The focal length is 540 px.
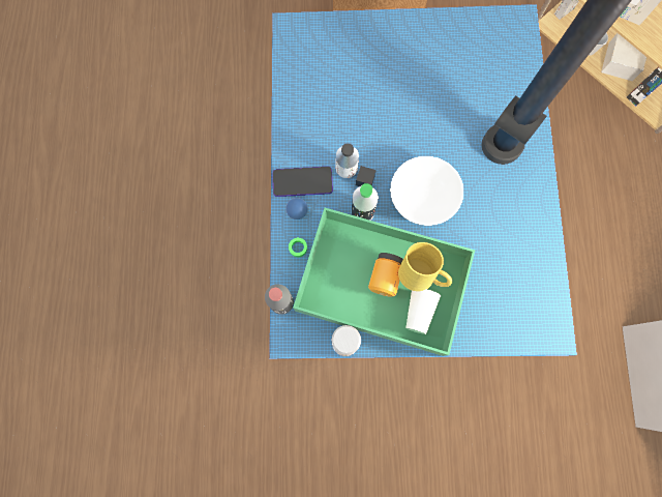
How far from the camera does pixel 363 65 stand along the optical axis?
4.981 ft

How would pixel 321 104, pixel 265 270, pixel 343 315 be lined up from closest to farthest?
pixel 343 315, pixel 321 104, pixel 265 270

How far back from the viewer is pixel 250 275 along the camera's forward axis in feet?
7.394

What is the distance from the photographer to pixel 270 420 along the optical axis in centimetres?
212.5

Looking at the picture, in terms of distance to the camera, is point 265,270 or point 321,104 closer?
point 321,104

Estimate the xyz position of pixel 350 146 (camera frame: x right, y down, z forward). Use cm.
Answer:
(4.6, -24.6, 131.5)

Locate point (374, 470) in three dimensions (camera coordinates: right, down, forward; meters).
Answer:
(0.168, 0.848, 2.083)

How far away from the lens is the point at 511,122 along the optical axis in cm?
128.5

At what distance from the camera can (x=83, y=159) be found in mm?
2375

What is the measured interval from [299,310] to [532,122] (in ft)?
2.277

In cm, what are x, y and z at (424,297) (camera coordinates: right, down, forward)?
(22.3, 11.7, 130.2)

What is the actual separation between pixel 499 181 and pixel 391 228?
1.097 ft

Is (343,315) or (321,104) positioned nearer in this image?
(343,315)

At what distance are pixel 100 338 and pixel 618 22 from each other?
242.4 centimetres

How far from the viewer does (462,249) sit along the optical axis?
4.346ft

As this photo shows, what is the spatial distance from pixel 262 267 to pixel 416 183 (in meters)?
1.003

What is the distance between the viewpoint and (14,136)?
7.887 ft

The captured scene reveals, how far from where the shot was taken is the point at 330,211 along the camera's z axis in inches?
53.14

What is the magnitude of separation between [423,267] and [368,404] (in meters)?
0.989

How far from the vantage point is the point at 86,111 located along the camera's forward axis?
2427 millimetres

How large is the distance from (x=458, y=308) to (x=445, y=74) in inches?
25.92

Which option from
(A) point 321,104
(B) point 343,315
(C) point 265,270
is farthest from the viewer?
(C) point 265,270
